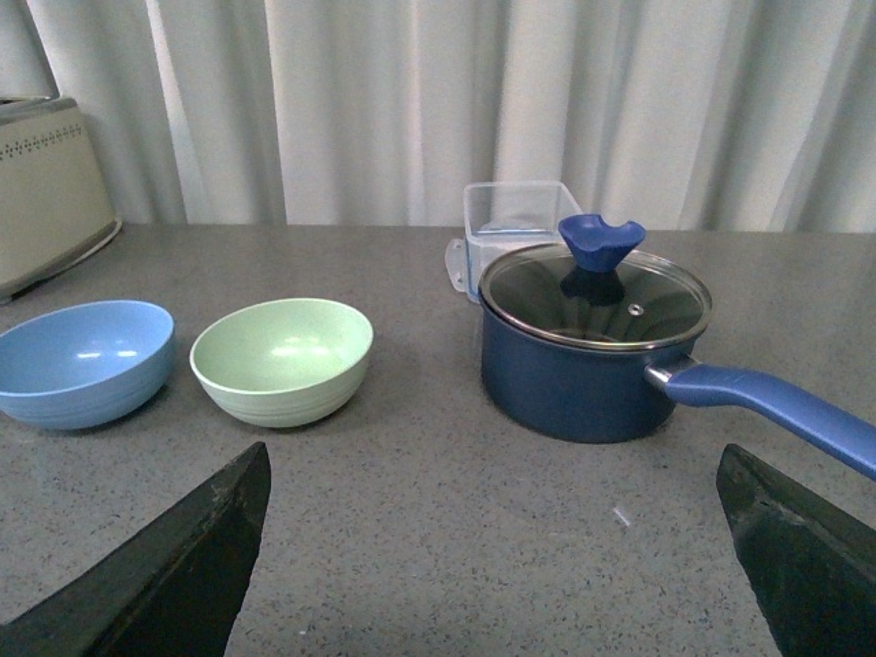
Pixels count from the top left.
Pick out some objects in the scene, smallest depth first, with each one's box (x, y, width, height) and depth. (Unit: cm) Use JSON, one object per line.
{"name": "dark blue pot", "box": [482, 304, 213, 139], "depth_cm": 37.1}
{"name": "light blue bowl", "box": [0, 300, 175, 130], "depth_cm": 45.6}
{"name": "light green bowl", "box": [189, 298, 185, 129], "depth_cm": 46.5}
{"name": "beige toaster", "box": [0, 97, 120, 205], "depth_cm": 64.4}
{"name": "clear plastic container", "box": [445, 181, 137, 121], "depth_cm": 75.2}

